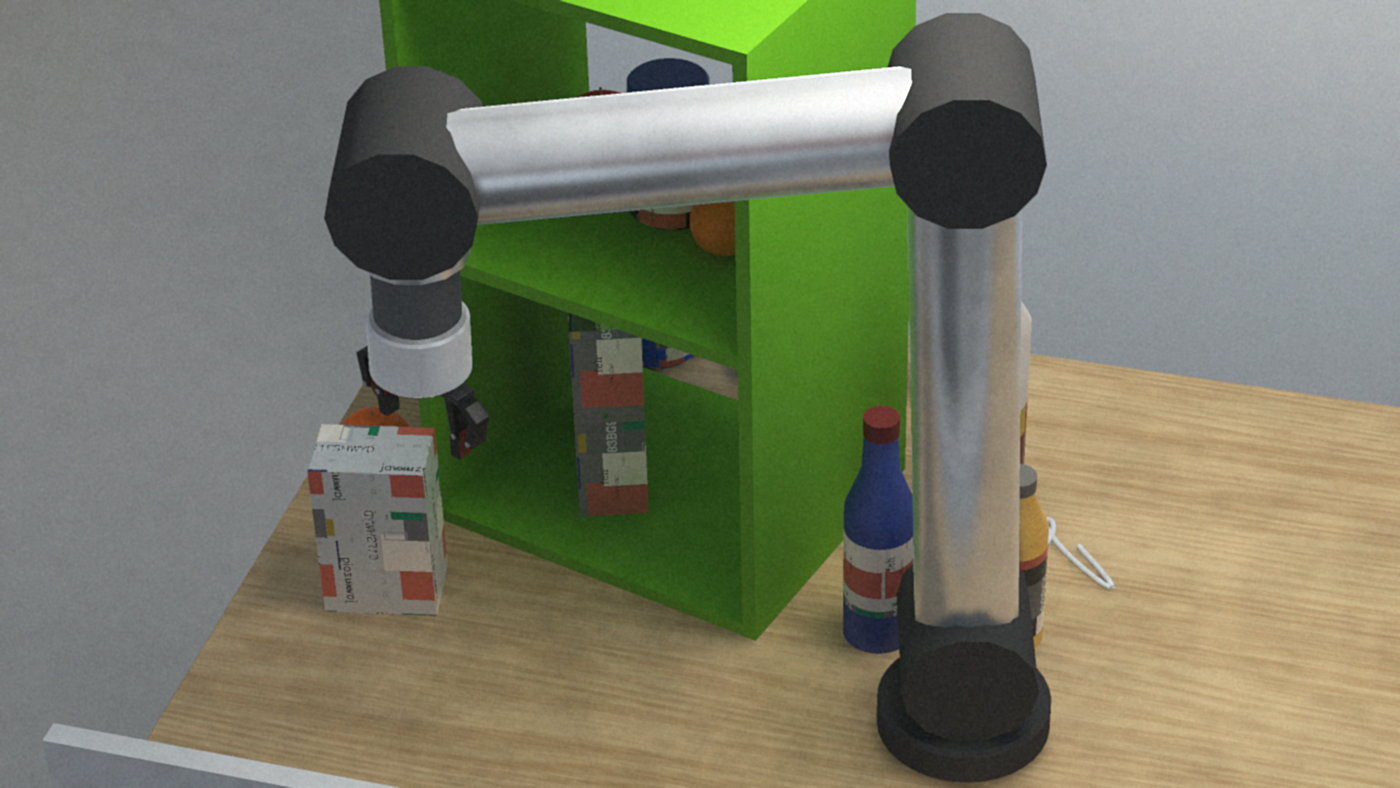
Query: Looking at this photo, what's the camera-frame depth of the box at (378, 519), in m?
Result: around 2.56 m
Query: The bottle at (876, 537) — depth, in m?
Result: around 2.50 m
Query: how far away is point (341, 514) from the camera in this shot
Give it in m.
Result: around 2.57 m
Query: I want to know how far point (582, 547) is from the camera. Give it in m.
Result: around 2.68 m
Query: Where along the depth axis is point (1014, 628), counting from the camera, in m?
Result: around 2.40 m
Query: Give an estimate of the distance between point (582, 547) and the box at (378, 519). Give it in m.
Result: around 0.20 m
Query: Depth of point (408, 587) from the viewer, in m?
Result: around 2.61 m
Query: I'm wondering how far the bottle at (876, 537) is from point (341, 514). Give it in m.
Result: around 0.45 m
